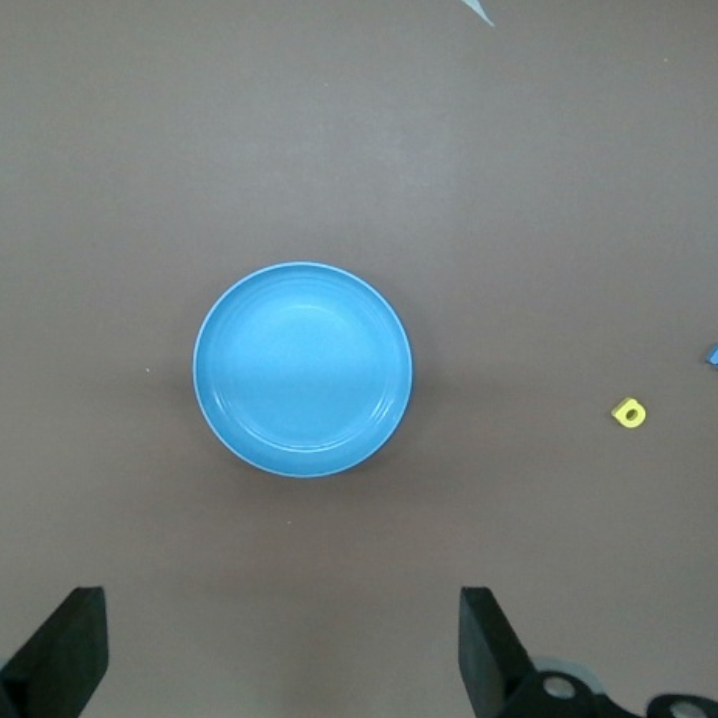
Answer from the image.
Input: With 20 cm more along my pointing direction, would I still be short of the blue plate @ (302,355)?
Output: Yes
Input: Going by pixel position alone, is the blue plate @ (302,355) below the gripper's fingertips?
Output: No.
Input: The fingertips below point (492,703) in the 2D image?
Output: No.
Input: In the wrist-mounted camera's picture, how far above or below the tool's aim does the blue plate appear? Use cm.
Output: A correction of 4.5 cm up.
